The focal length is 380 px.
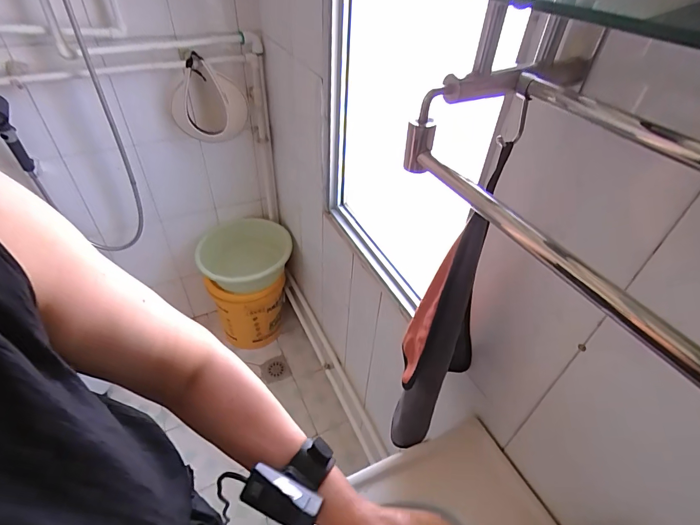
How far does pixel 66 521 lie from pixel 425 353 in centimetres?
40.9

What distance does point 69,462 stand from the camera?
203 mm

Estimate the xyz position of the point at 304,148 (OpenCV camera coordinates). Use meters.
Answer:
(-0.145, -0.363, 1.213)

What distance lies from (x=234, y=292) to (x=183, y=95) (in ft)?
2.302

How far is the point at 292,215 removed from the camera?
1.470 metres

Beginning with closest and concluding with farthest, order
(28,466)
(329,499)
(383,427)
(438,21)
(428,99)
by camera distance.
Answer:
(28,466) < (428,99) < (329,499) < (438,21) < (383,427)

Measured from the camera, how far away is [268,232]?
4.863 ft

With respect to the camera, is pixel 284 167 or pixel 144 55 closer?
pixel 144 55

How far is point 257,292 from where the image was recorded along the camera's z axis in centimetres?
146.6

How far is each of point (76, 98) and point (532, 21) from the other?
1.107 metres

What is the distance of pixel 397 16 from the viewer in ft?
1.898

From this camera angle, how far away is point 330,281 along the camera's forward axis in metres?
1.510

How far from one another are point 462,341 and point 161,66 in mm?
1030

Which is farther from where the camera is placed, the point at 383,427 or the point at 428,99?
the point at 383,427

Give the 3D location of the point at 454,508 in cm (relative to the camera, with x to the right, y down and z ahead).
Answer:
(15.9, 37.4, 58.2)

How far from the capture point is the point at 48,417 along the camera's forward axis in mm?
195

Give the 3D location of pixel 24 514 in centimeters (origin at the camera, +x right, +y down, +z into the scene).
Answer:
(-15.6, 12.1, 18.3)

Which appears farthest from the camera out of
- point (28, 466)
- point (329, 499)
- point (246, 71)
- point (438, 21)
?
point (246, 71)

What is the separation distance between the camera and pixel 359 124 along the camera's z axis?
47.78 inches

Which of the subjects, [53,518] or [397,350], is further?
[397,350]

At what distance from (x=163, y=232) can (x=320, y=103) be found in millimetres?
830

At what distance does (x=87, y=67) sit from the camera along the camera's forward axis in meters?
0.943

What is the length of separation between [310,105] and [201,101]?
334mm
